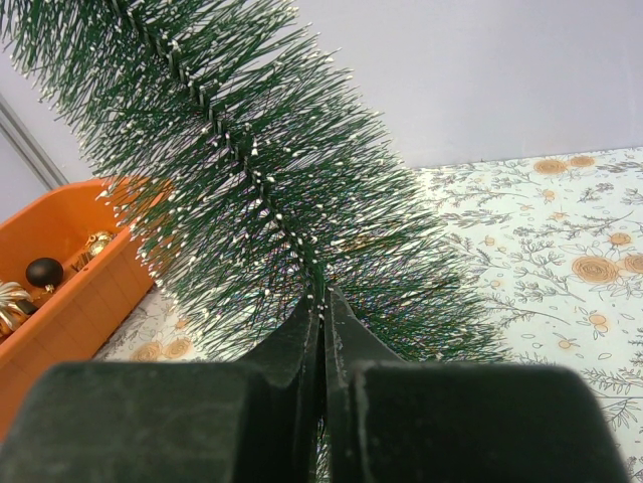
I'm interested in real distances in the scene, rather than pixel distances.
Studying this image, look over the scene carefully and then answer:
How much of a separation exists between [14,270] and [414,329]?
66.8 cm

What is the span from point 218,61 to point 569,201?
0.48 metres

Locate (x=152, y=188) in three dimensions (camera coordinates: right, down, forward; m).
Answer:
(-0.060, -0.020, 0.137)

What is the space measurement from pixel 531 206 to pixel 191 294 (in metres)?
0.46

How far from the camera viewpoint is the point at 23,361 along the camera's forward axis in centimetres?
37.7

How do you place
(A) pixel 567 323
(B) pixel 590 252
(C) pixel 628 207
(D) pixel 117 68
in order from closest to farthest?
(D) pixel 117 68
(A) pixel 567 323
(B) pixel 590 252
(C) pixel 628 207

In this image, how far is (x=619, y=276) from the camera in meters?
0.38

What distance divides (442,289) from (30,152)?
89.9 centimetres

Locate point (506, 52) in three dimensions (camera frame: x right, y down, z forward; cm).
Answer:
(22.7, -24.1, 48.7)

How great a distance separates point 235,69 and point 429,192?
0.47 meters

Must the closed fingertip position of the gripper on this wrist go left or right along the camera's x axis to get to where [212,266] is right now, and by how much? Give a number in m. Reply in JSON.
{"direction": "left", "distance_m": 0.039}

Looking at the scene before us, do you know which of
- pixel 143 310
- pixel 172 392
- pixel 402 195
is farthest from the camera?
pixel 143 310

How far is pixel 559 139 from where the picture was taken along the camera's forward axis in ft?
1.78

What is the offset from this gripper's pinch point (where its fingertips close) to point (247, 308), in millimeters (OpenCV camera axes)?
(-28, 4, 0)

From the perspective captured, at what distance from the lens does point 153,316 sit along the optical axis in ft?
1.66

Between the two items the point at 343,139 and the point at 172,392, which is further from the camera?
the point at 343,139

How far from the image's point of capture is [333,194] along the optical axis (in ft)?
0.47

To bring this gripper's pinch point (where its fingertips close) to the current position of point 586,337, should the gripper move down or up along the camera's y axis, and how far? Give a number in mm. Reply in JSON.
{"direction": "down", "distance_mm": 61}

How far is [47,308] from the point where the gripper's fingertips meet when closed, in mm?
365

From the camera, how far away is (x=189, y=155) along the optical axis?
0.435 feet

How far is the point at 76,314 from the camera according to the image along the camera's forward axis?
0.43 metres

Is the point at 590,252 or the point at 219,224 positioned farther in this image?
the point at 590,252

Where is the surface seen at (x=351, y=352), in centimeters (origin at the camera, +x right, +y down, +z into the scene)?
(0.5, 2.3, 8.4)

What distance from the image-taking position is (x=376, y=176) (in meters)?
0.15

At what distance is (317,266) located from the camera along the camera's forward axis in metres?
0.14

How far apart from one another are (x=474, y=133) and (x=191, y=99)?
52.1 cm
